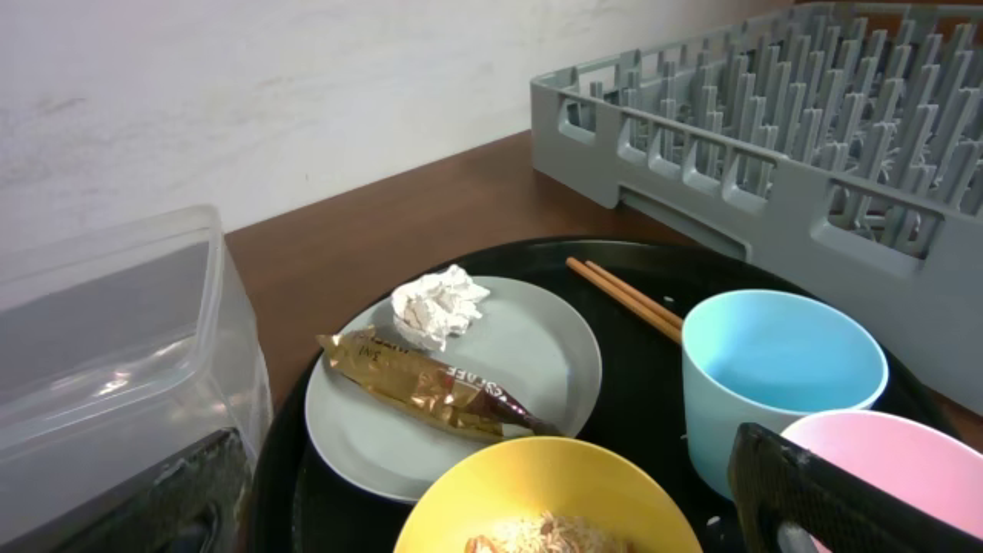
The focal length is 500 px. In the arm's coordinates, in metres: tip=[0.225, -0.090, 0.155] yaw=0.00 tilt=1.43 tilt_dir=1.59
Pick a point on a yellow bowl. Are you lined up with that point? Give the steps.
Yellow bowl: at (539, 500)
Spot straight below the gripper: below the image
Gap right in the image ≈ 0.006 m
Gap up in the image ≈ 0.078 m
Image right, in the arm's axes = (cos(yaw), sin(yaw)) = (cos(0.00), sin(0.00)) = (1.000, 0.000)
Image up, in the arm's axes = (-sin(yaw), cos(yaw)) = (0.000, 1.000)
Move = gap right × image right + gap up × image up = 0.006 × (1.000, 0.000) + 0.078 × (0.000, 1.000) = (0.006, 0.078) m
New position = tip + move = (0.225, -0.090) + (0.006, 0.078) = (0.231, -0.012) m
Length of the move = √(0.006² + 0.078²) = 0.078 m
Lined up (within 0.02 m)? 0.078 ≥ 0.02, so no
